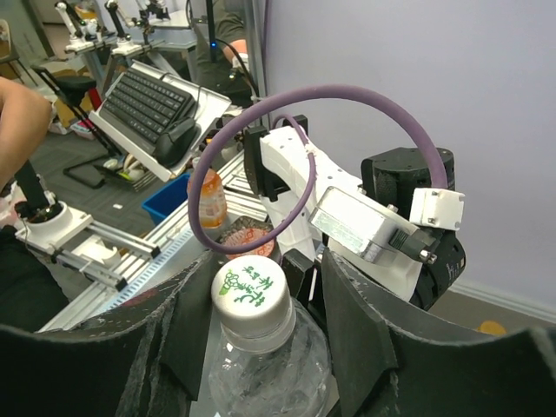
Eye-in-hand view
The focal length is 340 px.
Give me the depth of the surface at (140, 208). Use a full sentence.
By my estimate, the surface at (140, 208) is 7.7 feet from the camera.
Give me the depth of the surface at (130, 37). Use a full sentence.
By my estimate, the surface at (130, 37) is 8.7 feet from the camera.
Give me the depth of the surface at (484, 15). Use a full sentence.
By my estimate, the surface at (484, 15) is 1.7 feet from the camera.
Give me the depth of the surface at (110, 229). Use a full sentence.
By my estimate, the surface at (110, 229) is 3.2 feet from the camera.
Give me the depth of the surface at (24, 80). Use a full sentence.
By my estimate, the surface at (24, 80) is 12.0 feet from the camera.
